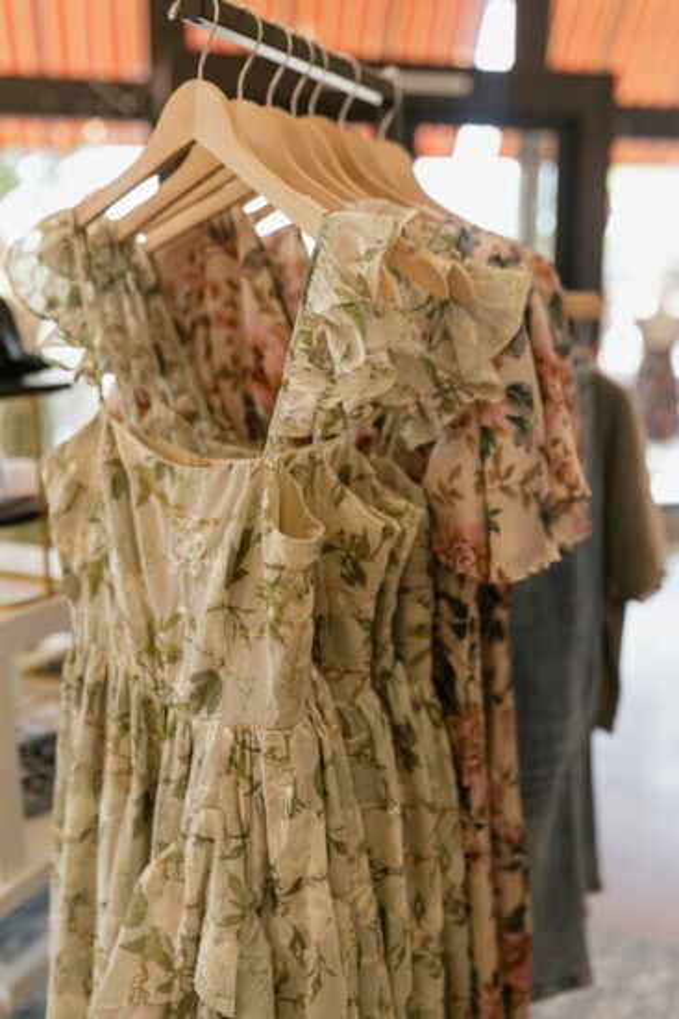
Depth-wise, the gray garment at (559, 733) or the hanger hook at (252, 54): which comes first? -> The hanger hook
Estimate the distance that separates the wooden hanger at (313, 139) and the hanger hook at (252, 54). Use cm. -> 12 centimetres
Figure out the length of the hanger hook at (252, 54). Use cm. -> 10 centimetres
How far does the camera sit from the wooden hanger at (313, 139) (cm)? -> 158 centimetres
